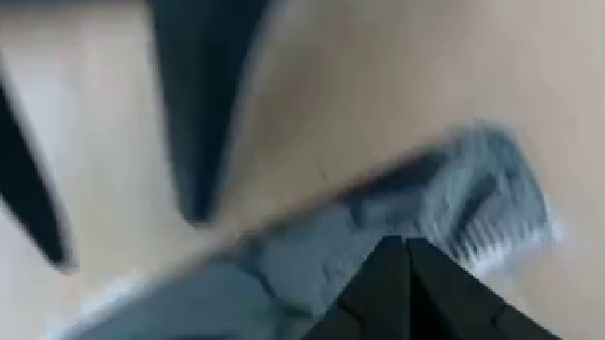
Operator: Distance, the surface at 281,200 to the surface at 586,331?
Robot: roughly 7.7 cm
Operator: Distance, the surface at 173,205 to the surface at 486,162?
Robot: roughly 8.2 cm
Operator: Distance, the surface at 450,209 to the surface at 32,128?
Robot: roughly 12.6 cm
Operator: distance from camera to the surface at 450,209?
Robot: roughly 12.2 cm
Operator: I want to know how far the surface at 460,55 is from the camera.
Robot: roughly 13.5 cm
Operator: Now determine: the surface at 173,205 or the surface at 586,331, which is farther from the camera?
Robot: the surface at 173,205
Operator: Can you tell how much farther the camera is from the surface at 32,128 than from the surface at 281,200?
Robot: roughly 3.1 cm
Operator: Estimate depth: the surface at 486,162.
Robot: roughly 12.3 cm
